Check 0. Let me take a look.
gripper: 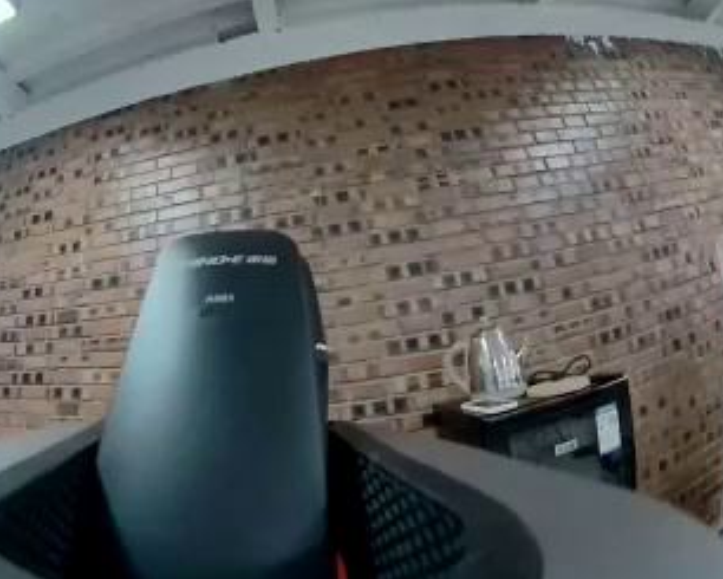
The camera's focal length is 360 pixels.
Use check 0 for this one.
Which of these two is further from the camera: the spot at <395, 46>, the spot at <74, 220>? the spot at <395, 46>
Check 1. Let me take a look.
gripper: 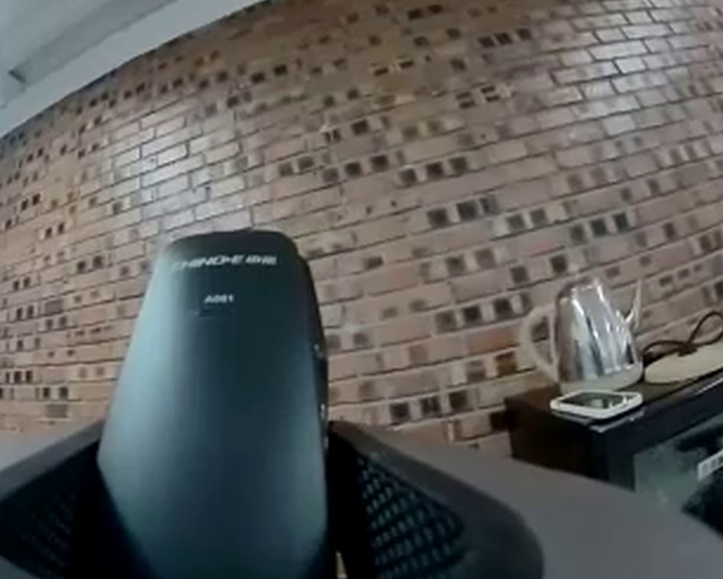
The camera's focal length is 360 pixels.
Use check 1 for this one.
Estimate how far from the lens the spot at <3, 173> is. 0.99 metres
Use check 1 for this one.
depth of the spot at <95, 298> 0.88 metres
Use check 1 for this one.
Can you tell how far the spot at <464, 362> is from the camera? 0.83 metres
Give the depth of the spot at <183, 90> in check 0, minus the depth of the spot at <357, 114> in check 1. 0.34 metres
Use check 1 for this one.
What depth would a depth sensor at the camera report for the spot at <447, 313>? 0.85 metres
